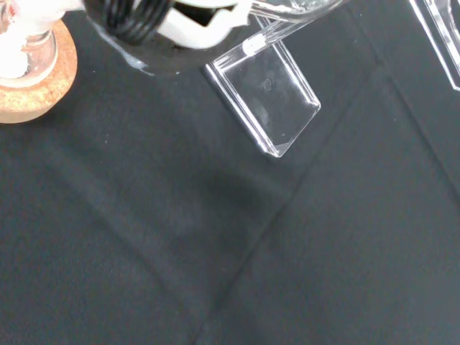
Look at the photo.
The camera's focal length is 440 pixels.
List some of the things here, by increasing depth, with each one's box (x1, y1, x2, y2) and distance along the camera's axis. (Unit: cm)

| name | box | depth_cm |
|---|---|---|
| round cork coaster | [0, 21, 78, 124] | 26.0 |
| clear plastic tray | [206, 17, 321, 157] | 42.5 |

